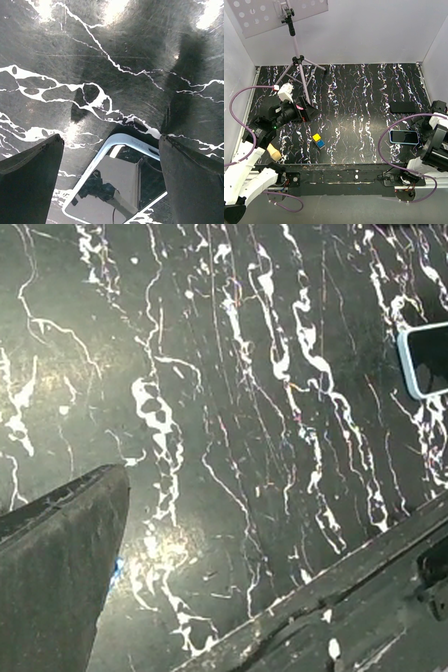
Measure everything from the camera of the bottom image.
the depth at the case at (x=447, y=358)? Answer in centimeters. ~60.9 centimeters
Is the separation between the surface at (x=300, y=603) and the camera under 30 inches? Yes
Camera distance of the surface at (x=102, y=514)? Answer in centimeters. ~13.7 centimeters
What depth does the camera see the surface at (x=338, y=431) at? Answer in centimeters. ~52.0 centimeters
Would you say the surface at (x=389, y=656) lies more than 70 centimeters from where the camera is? No
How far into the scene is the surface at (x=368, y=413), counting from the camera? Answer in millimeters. ~545 millimeters
